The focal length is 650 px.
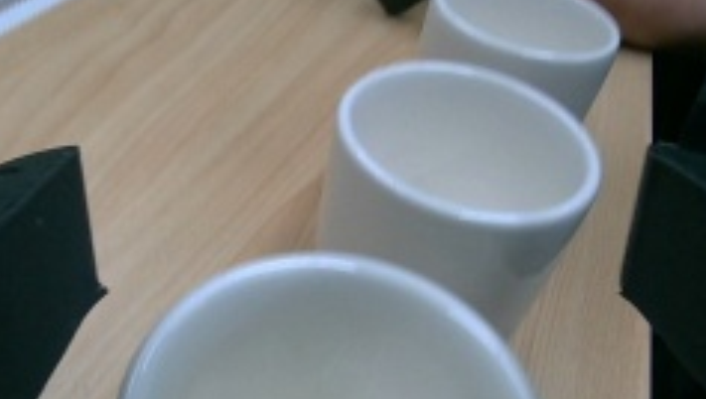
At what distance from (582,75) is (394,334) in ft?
0.396

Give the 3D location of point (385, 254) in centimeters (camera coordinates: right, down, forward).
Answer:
(0.7, 1.2, 14.5)

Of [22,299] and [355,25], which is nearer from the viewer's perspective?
[22,299]

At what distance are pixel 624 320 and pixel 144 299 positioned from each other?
0.153m

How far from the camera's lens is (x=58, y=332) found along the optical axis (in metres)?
0.086

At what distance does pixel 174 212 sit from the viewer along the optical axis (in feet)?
0.708

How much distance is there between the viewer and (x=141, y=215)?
8.37 inches

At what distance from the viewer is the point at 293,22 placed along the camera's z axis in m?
0.333

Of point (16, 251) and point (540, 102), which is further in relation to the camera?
point (540, 102)

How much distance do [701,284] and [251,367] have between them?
0.076 m

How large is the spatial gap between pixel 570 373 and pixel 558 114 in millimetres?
79

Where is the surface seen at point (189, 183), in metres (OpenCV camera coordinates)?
(-0.059, -0.006, 0.228)

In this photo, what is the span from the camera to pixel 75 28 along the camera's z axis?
295 millimetres

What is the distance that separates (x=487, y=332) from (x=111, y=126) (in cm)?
18.4

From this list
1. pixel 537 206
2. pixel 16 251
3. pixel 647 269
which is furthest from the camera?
pixel 537 206

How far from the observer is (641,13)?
0.349 metres

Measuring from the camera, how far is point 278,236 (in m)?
0.216

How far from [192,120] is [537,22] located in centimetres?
13.5

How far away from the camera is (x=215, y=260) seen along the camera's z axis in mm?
203

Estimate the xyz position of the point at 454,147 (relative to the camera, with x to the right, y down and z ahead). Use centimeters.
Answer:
(2.8, -1.4, 18.1)

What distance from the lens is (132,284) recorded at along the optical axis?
0.191 m

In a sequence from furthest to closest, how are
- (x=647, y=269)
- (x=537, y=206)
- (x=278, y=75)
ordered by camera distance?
(x=278, y=75) → (x=537, y=206) → (x=647, y=269)

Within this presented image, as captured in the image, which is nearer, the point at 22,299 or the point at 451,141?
the point at 22,299
